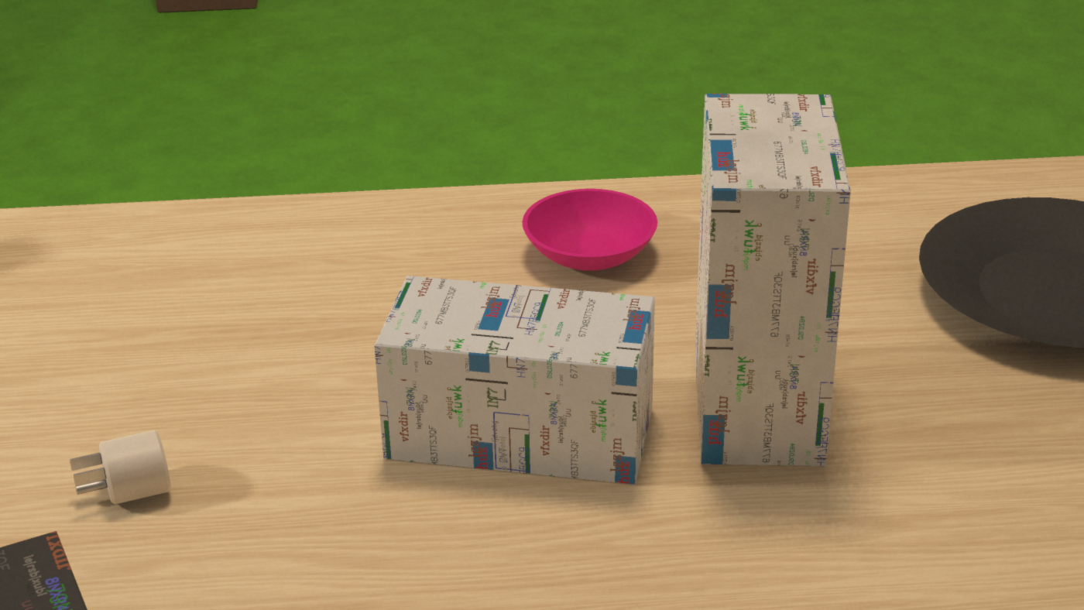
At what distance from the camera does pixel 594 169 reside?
9.524ft

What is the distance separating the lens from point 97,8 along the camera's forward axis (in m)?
3.491

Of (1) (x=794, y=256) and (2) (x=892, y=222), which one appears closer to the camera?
(1) (x=794, y=256)

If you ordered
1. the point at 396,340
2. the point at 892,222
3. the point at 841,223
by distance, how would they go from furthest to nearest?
the point at 892,222 > the point at 396,340 > the point at 841,223

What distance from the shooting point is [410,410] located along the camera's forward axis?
2.897 feet

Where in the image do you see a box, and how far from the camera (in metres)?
(769, 278), 0.834 metres

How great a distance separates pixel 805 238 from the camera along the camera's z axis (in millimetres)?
821

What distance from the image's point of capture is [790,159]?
83.1 centimetres

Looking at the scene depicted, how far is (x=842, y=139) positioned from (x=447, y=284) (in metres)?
2.157

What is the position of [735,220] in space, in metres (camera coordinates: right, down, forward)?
(0.089, -0.039, 0.817)

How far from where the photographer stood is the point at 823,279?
0.833 m

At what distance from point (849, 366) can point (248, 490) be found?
0.330 meters

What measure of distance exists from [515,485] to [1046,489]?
26.2 cm

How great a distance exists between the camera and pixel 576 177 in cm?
288.2

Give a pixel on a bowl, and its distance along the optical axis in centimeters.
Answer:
(589, 227), 108.6 centimeters

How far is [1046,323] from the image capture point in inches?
39.04

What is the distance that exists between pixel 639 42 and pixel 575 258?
2.339 meters

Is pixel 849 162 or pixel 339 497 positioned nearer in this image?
pixel 339 497

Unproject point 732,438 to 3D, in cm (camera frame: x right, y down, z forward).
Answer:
(9.5, 6.7, 88.6)
